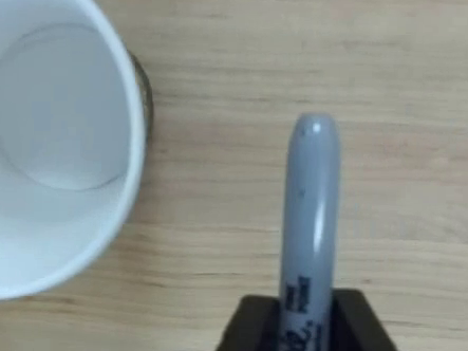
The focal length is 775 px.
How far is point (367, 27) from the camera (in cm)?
27.7
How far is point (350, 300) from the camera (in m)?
0.162
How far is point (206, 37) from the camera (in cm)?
28.6
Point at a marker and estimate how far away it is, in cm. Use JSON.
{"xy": [313, 198], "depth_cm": 16.0}
